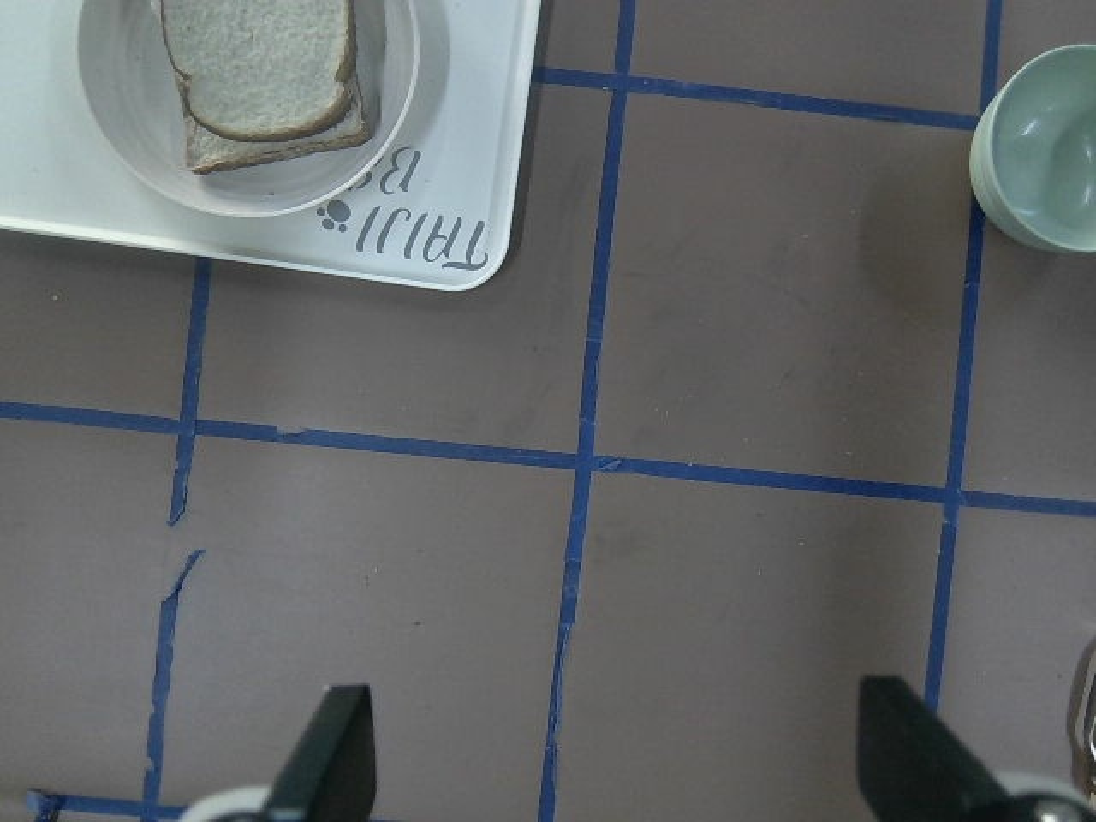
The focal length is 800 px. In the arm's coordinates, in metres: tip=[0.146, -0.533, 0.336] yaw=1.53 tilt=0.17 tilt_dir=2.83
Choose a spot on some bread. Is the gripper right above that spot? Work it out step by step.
Bread: pixel (264, 67)
Going straight down, the gripper lands at: (549, 534)
Gap right in the image ≈ -0.156 m
Gap up in the image ≈ 0.271 m
Image right, in the arm's axes = (cos(yaw), sin(yaw)) = (cos(1.53), sin(1.53)) = (0.041, 0.999)
Image up, in the arm's axes = (-sin(yaw), cos(yaw)) = (-0.999, 0.041)
Move = gap right × image right + gap up × image up = -0.156 × (0.041, 0.999) + 0.271 × (-0.999, 0.041) = (-0.277, -0.145) m
New position = tip + move = (0.146, -0.533) + (-0.277, -0.145) = (-0.131, -0.678) m
Distance to move = √((-0.277)² + (-0.145)²) = 0.313 m
Lined up (within 0.02 m)? 0.313 ≥ 0.02, so no
